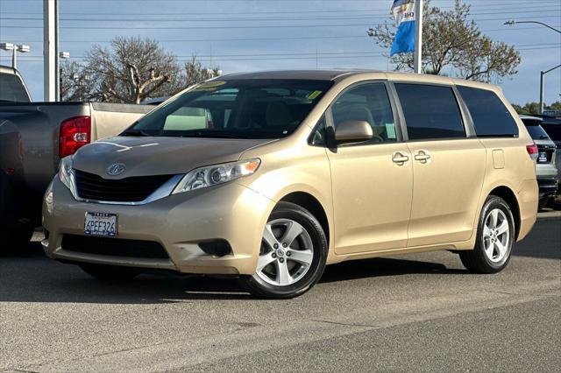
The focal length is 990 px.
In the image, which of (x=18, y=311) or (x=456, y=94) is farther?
(x=456, y=94)

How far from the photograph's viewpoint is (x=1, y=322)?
617cm

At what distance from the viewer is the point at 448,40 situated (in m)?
53.4

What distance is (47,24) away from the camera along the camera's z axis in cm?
2080

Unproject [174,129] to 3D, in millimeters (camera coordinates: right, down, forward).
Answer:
(-856, -465, 7992)

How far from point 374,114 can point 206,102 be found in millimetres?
1409

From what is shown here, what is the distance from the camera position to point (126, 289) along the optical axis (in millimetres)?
7637

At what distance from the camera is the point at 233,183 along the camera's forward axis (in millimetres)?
6809

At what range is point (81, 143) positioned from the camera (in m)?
8.86

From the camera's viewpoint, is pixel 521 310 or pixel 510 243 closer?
pixel 521 310

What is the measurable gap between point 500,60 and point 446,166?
166 feet

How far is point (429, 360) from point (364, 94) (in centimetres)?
326

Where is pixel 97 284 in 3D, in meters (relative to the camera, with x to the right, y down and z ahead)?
(-1.45, 0.78, 7.84)

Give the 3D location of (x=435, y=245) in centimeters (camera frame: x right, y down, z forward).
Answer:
(135, 52, 859)

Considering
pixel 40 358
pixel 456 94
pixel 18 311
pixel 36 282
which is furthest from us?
pixel 456 94

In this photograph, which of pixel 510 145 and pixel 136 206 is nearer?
pixel 136 206

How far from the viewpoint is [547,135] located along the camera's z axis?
17953mm

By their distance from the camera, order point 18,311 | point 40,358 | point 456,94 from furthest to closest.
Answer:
point 456,94
point 18,311
point 40,358

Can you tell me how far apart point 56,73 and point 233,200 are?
15.2 meters

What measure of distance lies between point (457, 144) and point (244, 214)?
110 inches

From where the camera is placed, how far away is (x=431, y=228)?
8516mm

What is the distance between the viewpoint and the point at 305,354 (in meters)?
5.50

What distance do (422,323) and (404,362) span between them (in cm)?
118
